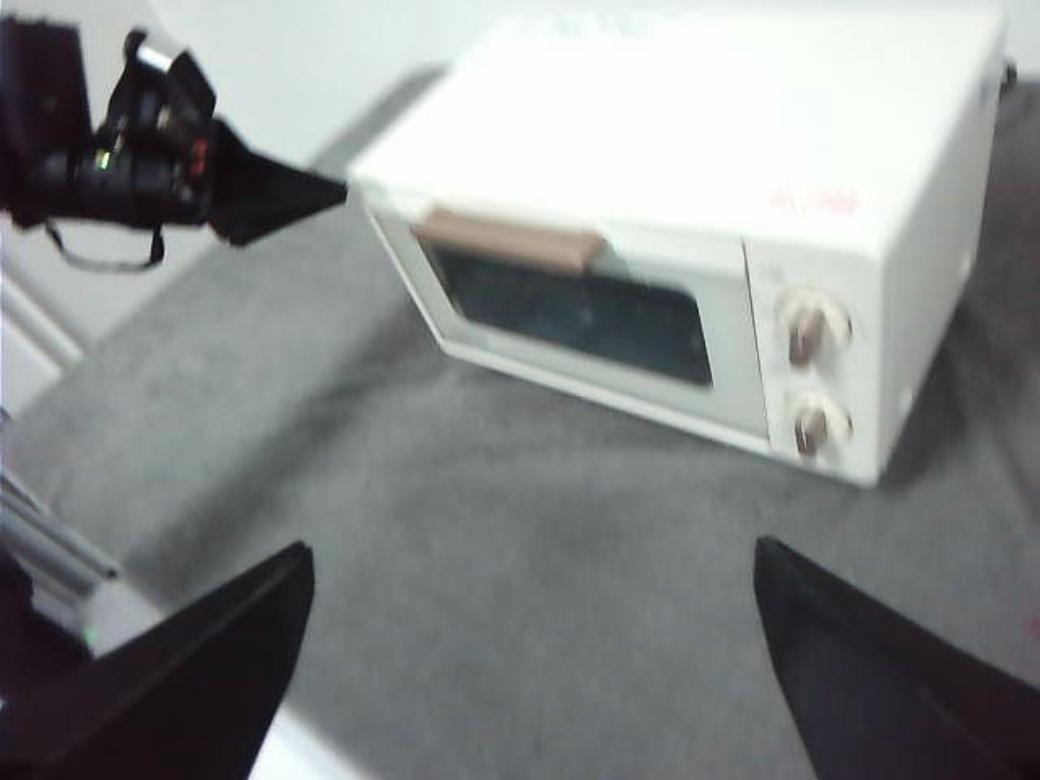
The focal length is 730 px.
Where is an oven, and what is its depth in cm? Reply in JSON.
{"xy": [732, 163], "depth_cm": 39.0}
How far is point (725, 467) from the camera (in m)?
0.506
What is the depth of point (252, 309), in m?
0.825
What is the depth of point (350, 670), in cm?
49.1
